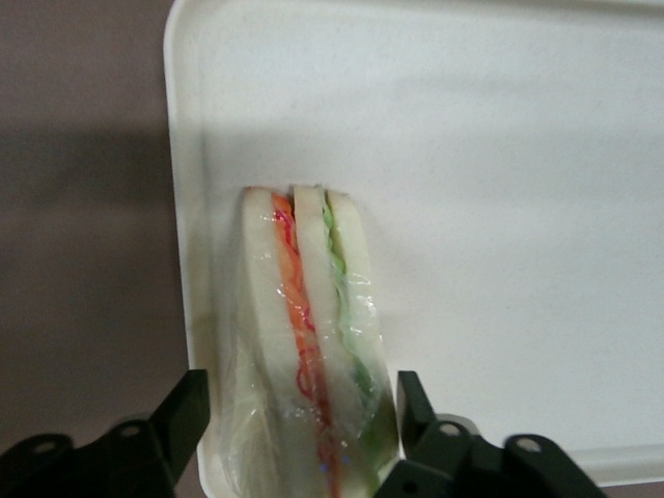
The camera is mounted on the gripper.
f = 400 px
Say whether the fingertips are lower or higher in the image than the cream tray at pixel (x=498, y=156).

Lower

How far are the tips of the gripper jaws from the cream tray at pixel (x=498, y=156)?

134 millimetres

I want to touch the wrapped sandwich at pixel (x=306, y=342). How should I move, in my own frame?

Right by 2 millimetres, up by 25 millimetres, back by 19 millimetres

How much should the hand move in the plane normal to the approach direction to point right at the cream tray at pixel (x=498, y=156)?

Right by 89 millimetres, up by 93 millimetres

